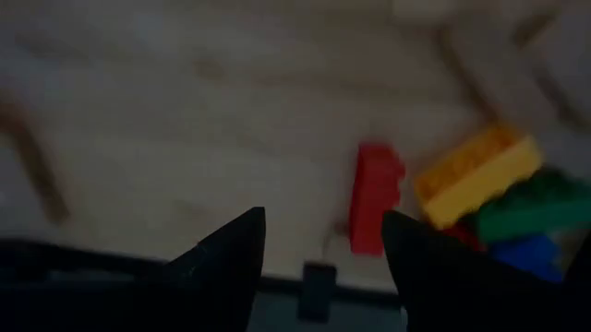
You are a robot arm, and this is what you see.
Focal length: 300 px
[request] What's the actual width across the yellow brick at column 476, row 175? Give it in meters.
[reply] I'd say 0.036 meters.
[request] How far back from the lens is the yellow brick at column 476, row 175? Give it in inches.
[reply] Maybe 6.3 inches.
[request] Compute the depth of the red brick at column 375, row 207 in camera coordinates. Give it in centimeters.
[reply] Roughly 17.3 centimeters from the viewpoint.
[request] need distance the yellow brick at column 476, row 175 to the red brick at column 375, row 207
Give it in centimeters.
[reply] That's roughly 5.6 centimeters.
